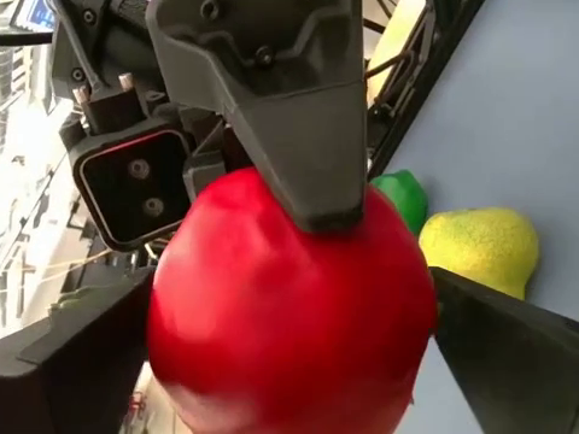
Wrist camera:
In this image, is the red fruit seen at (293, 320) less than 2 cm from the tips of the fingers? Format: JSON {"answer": false}
